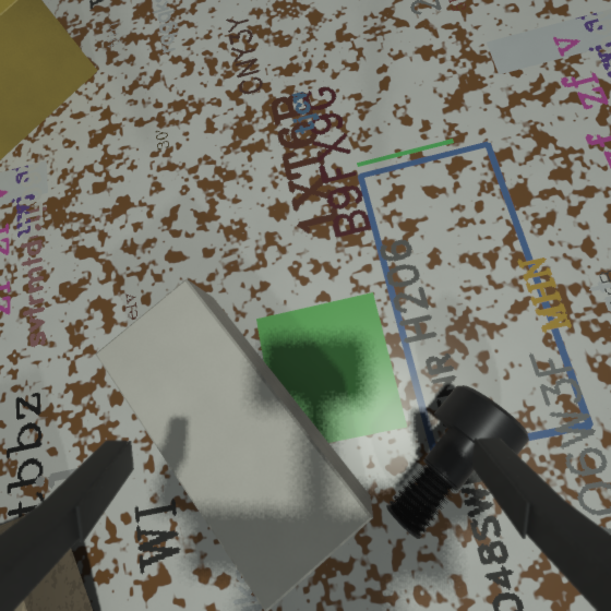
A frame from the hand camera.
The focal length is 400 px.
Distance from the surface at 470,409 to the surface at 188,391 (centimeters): 12.9
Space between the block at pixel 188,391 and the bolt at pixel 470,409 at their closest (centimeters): 0.7
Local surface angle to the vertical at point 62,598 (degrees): 0
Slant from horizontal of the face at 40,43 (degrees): 90
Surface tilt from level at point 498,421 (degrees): 0
